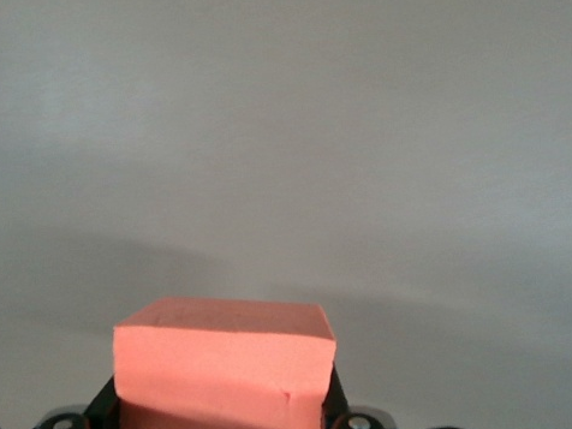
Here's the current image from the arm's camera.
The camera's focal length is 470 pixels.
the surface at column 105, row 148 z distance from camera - 0.300 m
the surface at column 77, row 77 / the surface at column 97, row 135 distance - 0.040 m
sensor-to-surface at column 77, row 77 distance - 0.297 m
